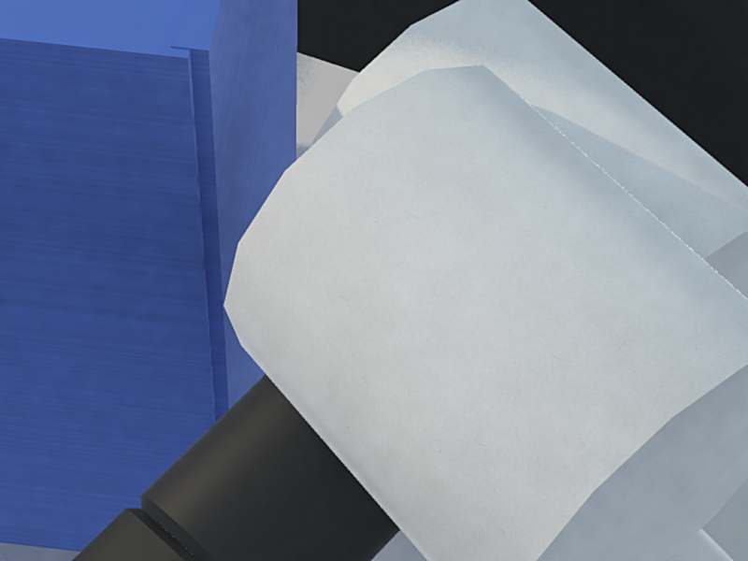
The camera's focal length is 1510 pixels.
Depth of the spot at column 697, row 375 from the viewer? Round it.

34 cm

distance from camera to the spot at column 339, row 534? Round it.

41 cm

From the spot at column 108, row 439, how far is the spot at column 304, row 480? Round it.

23 cm

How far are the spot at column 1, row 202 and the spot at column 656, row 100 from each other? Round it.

87 cm

